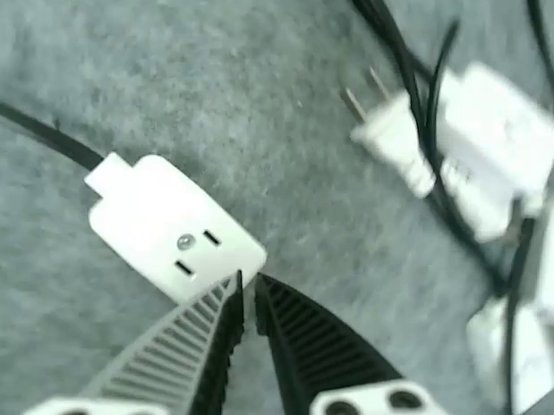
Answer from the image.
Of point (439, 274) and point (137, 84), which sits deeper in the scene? point (439, 274)
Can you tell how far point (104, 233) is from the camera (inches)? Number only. 4.8
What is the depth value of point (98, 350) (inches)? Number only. 5.3
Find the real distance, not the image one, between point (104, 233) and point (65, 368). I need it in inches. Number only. 1.9
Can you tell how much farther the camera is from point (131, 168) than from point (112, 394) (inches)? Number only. 1.8
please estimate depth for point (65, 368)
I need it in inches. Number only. 5.2
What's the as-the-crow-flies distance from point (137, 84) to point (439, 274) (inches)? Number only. 6.3
